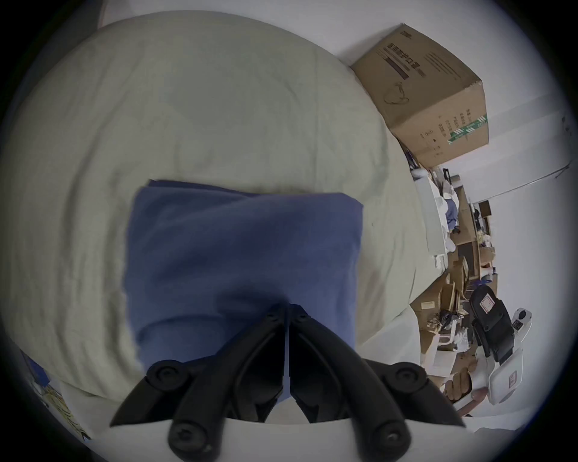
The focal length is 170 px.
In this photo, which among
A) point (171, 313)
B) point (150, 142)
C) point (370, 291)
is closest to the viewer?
point (171, 313)

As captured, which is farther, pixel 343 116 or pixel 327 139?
pixel 343 116

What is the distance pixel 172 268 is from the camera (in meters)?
0.10

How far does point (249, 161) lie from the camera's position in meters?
0.17

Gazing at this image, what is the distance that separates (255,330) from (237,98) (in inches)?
10.47

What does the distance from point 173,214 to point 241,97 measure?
0.20 meters

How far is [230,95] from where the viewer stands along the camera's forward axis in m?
0.18

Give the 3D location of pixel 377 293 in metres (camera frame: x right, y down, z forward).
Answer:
(0.143, 0.101, 0.245)

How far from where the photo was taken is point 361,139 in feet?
1.09

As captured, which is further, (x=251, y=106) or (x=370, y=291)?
(x=370, y=291)

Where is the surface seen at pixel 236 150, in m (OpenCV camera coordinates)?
(-0.058, -0.089, 0.168)

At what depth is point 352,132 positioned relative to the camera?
1.056 feet

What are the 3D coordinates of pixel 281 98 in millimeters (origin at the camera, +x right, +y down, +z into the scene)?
(-13, -222, 230)

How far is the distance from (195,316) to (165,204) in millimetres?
91

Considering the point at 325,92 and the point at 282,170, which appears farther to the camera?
the point at 325,92

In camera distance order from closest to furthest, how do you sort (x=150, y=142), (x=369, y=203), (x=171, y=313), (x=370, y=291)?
1. (x=171, y=313)
2. (x=150, y=142)
3. (x=370, y=291)
4. (x=369, y=203)

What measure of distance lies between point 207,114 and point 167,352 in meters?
0.25

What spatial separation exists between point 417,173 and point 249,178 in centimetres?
65.1

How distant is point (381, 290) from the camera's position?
25.3 centimetres

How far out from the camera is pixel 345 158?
0.27 m

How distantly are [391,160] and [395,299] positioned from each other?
0.37 m

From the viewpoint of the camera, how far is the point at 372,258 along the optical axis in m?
0.25

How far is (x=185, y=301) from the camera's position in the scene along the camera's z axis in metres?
0.10
